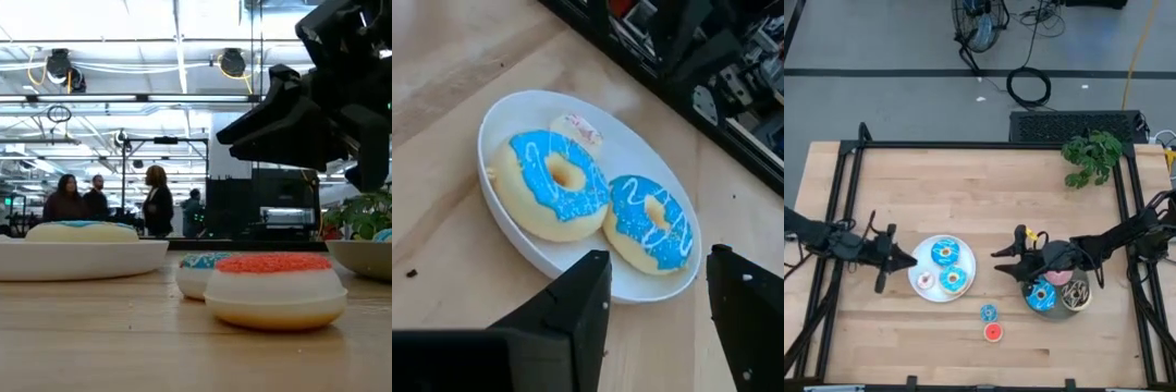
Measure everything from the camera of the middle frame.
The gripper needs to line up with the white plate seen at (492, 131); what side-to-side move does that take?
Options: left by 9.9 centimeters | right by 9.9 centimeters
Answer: left by 9.9 centimeters
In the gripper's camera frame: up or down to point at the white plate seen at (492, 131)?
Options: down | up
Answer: up
